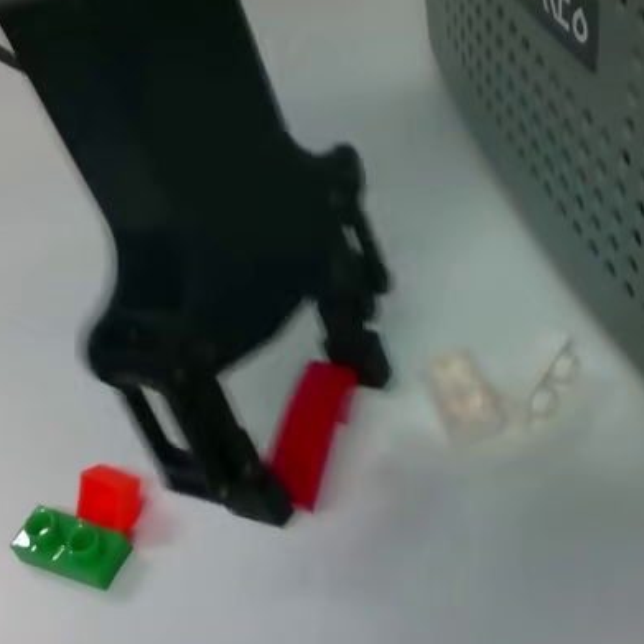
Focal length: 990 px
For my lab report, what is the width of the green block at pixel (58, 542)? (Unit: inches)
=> It measures about 0.6 in.
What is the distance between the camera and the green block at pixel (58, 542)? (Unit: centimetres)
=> 29.7 cm or so.
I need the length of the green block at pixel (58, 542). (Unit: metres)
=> It comes to about 0.031 m.
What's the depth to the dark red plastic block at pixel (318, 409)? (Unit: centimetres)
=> The depth is 30.8 cm.
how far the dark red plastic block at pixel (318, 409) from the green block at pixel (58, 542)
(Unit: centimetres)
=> Around 8.6 cm, point to point.
